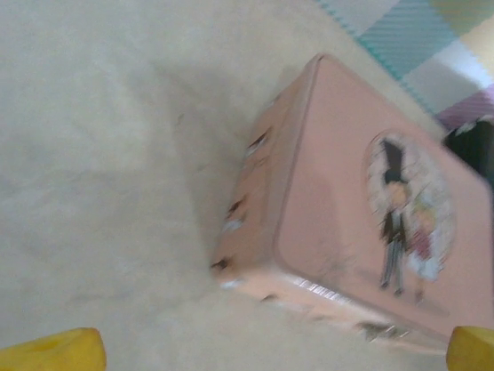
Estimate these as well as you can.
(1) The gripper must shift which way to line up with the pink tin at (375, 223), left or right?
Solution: right
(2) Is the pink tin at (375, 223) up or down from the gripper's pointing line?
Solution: down
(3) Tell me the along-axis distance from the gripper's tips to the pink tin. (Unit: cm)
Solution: 15.3
